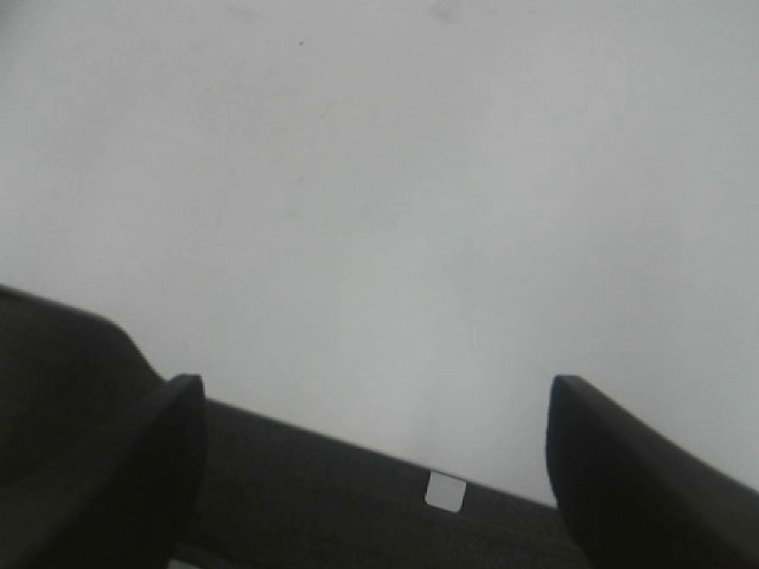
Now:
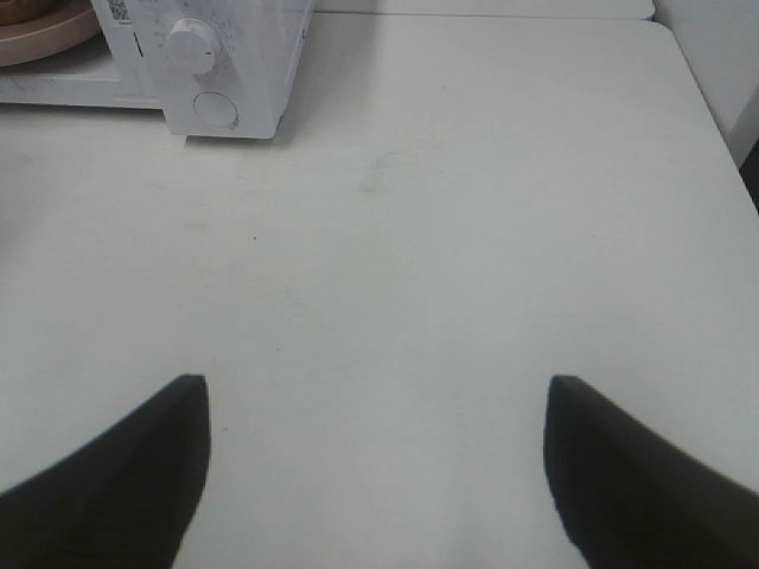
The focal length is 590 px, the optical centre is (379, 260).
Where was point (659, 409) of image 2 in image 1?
[673, 333]
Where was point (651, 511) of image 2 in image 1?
on the gripper
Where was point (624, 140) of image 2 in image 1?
[743, 18]
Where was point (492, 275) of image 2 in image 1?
[544, 146]
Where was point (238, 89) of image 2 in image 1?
out of view
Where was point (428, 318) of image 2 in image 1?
[461, 178]
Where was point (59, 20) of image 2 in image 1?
out of view
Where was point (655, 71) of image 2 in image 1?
out of view
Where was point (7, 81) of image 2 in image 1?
out of view
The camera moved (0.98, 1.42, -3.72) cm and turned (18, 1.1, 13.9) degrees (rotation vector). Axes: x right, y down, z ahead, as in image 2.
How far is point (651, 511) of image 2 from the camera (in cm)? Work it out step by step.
In image 1: it moves with the camera, so can't triangulate
Depth: about 8.2 cm
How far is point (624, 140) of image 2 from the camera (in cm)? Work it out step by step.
In image 1: (743, 18)
Lens distortion: small
Without the rotation = (743, 18) rotated by (-18, -1.1, -13.9) degrees = (655, 146)
Parallax in x = 655 - 624 = 31 px
Pixels from centre = 655 - 379 = 276 px
Depth = (focal length * move right - pixels from centre * move ahead) / parallax = (590 * 0.98 - 276 * (-3.72)) / 31 = (578.2 - (-1026.72)) / 31 = 1604.92 / 31 = 51.8 cm
